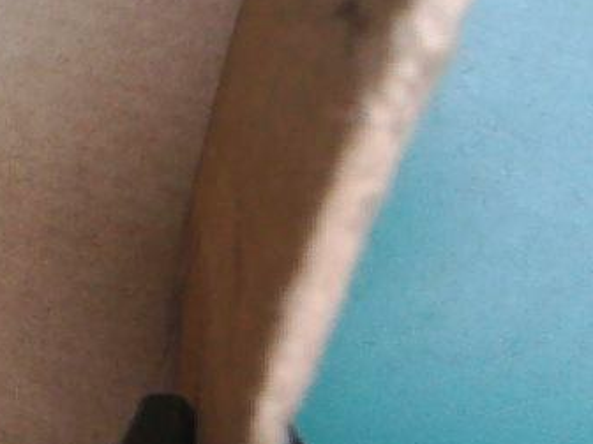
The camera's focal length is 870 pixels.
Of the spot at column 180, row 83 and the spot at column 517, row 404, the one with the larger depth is the spot at column 517, row 404.
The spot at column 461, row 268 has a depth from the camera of 0.174 m.
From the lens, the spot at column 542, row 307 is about 0.177 m away.
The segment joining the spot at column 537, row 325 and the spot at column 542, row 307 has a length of 0.004 m.
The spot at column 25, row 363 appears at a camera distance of 0.175 m.
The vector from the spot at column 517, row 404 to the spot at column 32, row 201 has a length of 0.105 m.
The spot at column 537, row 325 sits 0.178 m from the camera.
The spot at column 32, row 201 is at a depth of 0.166 m.
